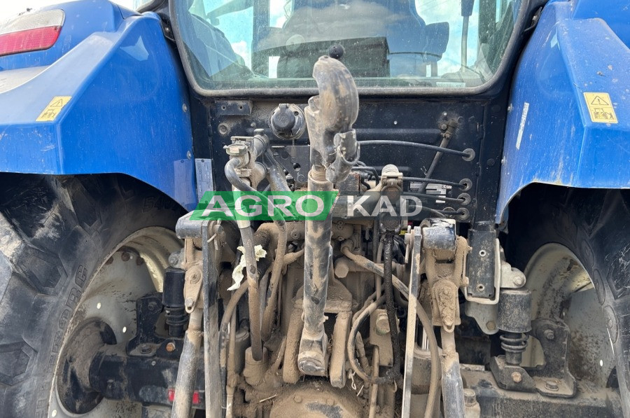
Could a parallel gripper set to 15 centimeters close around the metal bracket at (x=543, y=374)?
no
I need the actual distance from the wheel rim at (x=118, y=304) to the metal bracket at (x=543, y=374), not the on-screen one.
131 centimeters
